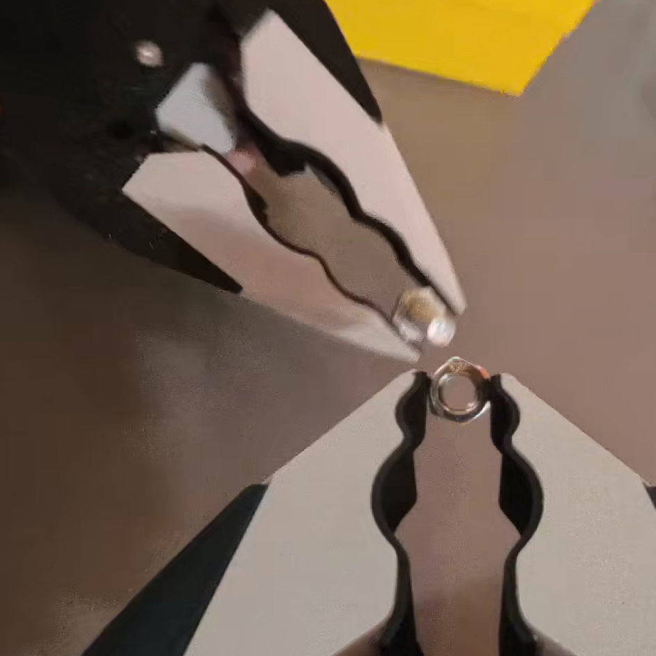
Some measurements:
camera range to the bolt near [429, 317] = 7.5 inches
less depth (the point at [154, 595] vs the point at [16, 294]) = the point at [154, 595]
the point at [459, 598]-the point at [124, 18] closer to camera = the point at [124, 18]
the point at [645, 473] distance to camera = 10.5 inches
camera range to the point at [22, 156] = 7.2 inches
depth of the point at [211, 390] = 9.6 inches
